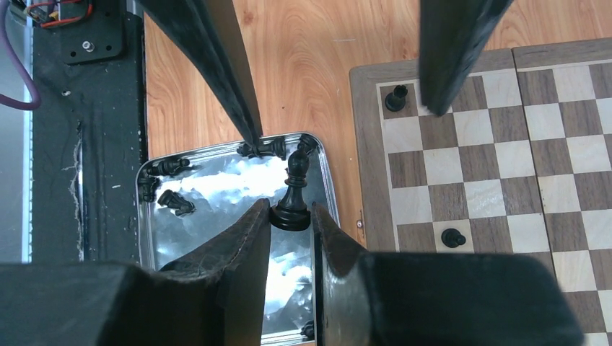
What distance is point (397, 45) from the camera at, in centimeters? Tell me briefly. It's roughly 30.8 cm from the lens.
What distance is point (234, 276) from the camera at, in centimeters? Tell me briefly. It's roughly 7.4 cm from the lens.
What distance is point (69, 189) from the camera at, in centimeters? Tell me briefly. It's roughly 31.2 cm from the lens.
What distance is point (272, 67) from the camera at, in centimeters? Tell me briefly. It's roughly 31.6 cm from the lens.
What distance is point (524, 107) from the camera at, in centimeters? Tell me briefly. It's roughly 26.3 cm from the lens.
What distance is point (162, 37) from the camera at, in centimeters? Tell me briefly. It's roughly 33.3 cm from the lens.
